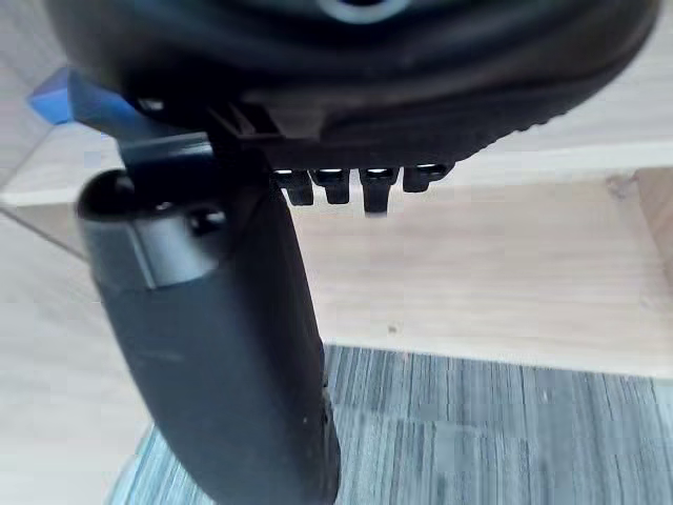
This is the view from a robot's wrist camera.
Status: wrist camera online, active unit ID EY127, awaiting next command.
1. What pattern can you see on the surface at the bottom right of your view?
It has thin streaky stripes in grey and bluish tones.
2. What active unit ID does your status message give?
EY127
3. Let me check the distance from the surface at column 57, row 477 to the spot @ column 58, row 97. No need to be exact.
56 cm
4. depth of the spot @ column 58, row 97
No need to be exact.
33 cm
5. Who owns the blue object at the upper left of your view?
I can't tell from the photo.
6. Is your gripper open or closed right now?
I can't tell from this view.
